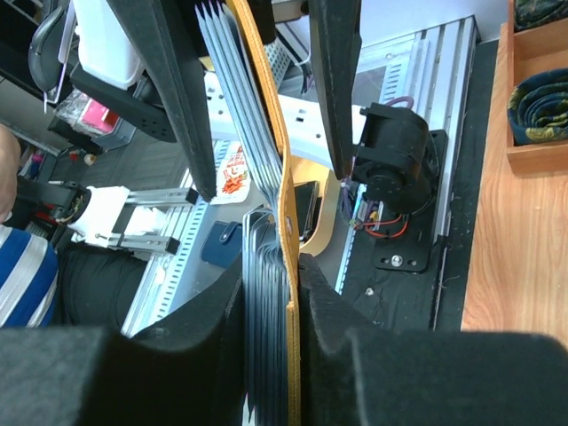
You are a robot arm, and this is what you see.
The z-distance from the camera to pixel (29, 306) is 0.886 m.
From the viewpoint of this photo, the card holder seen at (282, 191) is 0.108 m away.
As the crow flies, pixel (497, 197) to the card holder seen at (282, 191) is 0.405 m.
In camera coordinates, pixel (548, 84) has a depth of 0.398 m.
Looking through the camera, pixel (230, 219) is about 0.699 m away.
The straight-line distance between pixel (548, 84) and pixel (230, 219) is 0.508 m.
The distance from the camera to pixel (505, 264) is 0.395 m.
